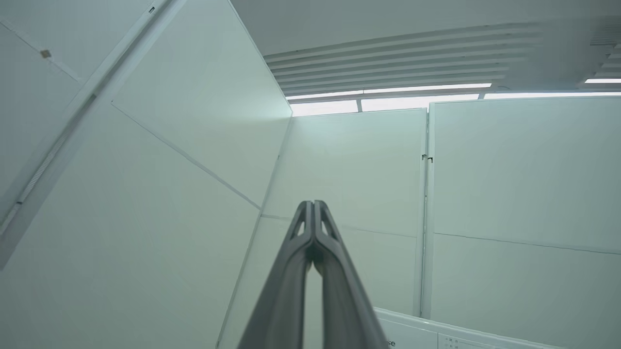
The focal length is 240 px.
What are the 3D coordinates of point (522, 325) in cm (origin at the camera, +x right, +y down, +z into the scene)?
(67.5, 49.4, 70.6)

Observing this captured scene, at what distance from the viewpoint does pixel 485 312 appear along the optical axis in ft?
2.47

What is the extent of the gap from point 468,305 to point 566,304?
29.6cm

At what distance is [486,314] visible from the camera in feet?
2.46

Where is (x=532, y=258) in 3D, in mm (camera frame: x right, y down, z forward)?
(781, 311, 790)

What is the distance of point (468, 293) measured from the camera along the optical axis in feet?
2.60

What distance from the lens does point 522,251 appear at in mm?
811

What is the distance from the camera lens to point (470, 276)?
2.687ft

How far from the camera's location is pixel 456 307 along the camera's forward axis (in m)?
0.78

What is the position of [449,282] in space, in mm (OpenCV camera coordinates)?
(497, 404, 828)

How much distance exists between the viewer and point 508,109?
1.08 m

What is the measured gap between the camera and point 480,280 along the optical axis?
80.3cm

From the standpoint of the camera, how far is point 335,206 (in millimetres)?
1111
